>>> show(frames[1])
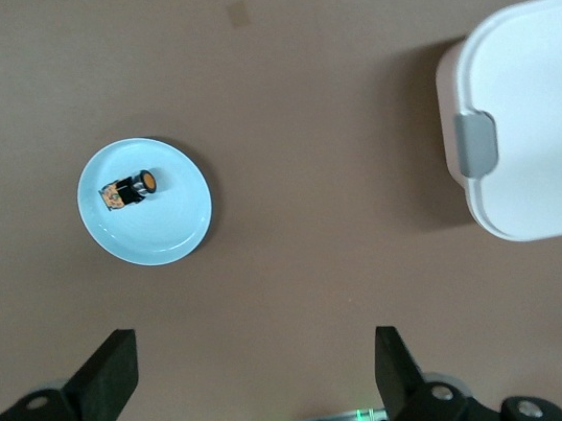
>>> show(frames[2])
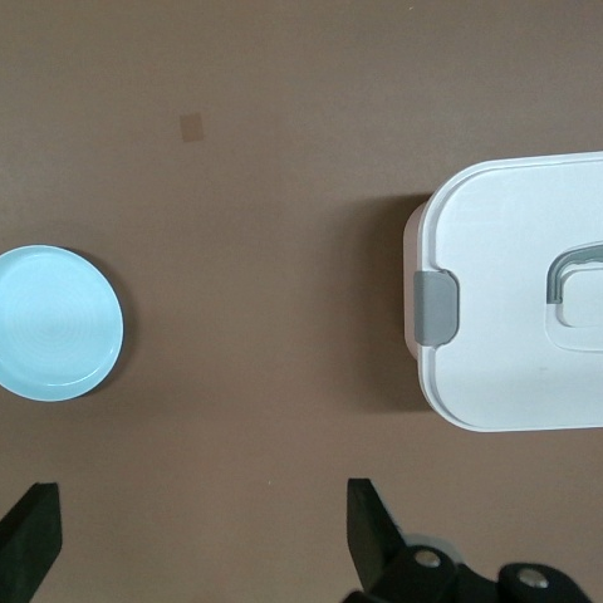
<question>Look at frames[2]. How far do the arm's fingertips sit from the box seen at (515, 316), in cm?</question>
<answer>approx. 35.6 cm</answer>
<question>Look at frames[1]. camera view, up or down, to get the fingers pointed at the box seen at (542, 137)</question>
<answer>up</answer>
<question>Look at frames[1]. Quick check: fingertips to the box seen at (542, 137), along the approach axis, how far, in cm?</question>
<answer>approx. 24.0 cm</answer>
